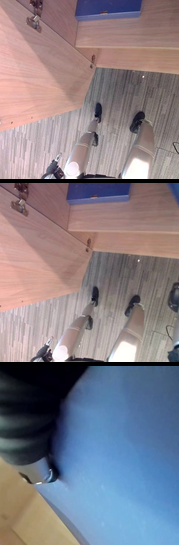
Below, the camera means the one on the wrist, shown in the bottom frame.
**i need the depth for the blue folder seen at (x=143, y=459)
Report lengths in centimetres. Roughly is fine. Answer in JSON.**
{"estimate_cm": 6}

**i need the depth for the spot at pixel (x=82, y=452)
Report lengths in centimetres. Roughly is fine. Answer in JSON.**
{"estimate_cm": 8}

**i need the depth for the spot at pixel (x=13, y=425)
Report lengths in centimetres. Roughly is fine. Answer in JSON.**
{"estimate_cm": 8}

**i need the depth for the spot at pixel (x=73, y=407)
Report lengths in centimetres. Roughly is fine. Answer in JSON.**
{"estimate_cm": 7}

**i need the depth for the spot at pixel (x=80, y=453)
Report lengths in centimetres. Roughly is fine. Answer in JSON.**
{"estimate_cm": 8}

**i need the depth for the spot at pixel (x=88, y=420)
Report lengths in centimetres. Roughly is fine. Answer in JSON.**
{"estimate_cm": 7}

